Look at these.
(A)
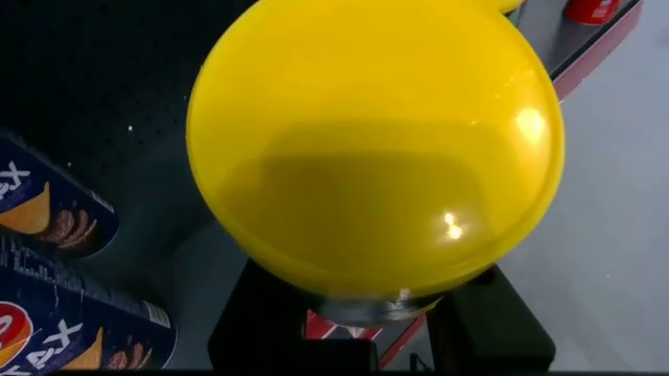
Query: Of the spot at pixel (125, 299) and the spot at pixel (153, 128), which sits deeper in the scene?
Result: spot at pixel (153, 128)
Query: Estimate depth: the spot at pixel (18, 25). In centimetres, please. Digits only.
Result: 30.1
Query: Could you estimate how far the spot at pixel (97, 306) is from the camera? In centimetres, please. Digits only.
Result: 21.8
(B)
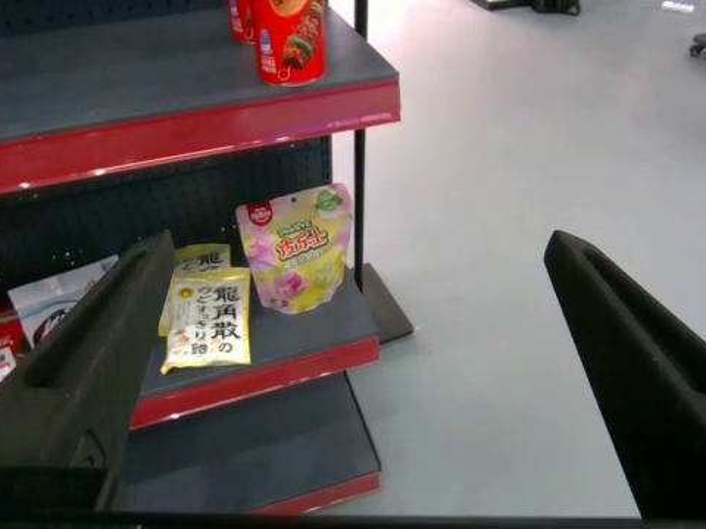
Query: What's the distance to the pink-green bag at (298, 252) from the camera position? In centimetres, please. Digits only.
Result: 74.5
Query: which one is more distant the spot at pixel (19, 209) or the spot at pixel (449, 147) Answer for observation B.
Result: spot at pixel (449, 147)
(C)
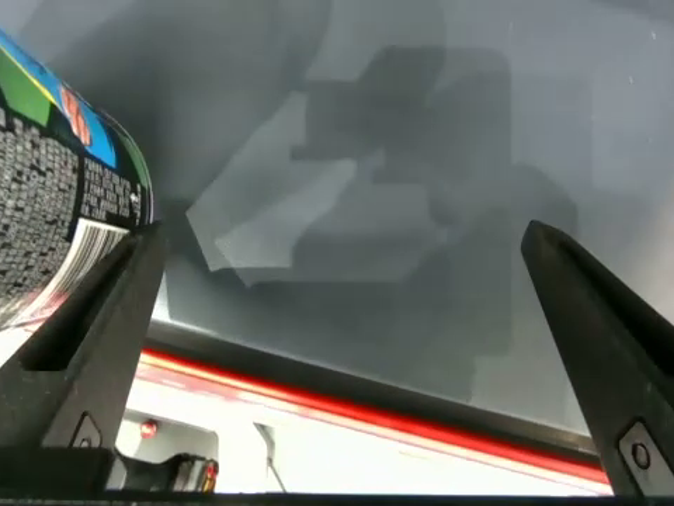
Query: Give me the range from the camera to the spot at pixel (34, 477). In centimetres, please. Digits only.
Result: 5.8
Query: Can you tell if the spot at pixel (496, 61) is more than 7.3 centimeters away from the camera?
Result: yep
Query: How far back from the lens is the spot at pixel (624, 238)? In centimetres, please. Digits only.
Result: 16.1
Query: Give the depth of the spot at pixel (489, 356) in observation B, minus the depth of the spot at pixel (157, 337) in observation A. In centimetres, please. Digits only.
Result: 121.3
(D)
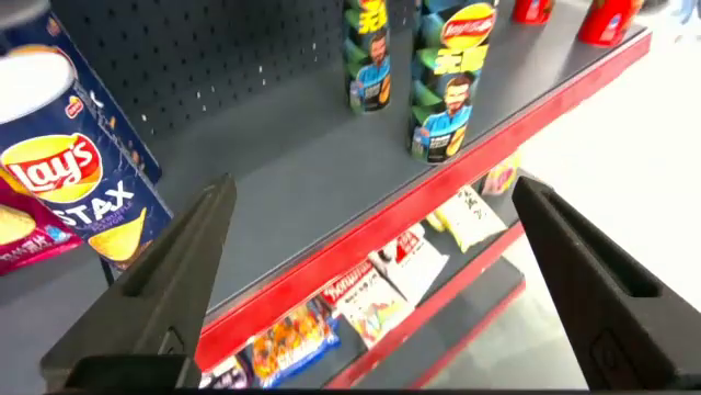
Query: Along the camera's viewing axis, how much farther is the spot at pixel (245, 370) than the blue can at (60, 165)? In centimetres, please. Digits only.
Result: 44.1
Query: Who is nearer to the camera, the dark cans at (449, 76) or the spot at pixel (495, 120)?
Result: dark cans at (449, 76)
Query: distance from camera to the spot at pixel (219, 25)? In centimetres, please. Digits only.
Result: 47.5
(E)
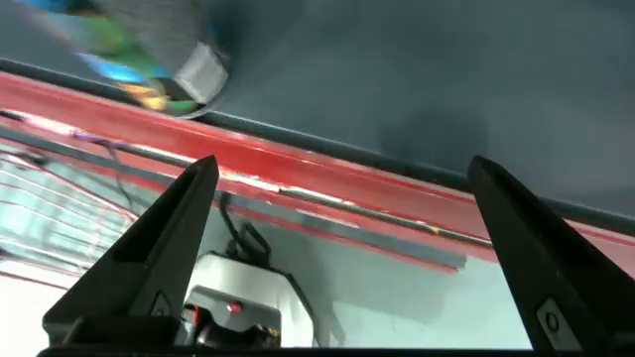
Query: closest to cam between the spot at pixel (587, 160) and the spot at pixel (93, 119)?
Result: spot at pixel (587, 160)
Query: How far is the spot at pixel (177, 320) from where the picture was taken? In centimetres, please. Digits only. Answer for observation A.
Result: 32.3
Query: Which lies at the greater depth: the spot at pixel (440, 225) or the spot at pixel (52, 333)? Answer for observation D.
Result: spot at pixel (440, 225)
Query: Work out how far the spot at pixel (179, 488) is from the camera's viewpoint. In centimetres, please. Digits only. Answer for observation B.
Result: 101.8
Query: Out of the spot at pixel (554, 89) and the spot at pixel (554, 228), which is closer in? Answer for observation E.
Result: spot at pixel (554, 228)
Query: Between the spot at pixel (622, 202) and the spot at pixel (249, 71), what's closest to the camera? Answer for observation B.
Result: spot at pixel (249, 71)
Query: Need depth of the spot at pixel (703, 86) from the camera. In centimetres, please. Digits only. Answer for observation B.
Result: 275.5
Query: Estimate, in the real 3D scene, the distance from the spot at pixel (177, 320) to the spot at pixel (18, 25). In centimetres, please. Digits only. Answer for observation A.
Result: 29.6
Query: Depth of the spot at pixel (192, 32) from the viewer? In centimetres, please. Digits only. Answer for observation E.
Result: 16.9
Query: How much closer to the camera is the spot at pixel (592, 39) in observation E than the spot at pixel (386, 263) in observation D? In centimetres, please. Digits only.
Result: 55.3
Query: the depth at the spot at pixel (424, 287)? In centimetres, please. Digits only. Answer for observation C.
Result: 15.0
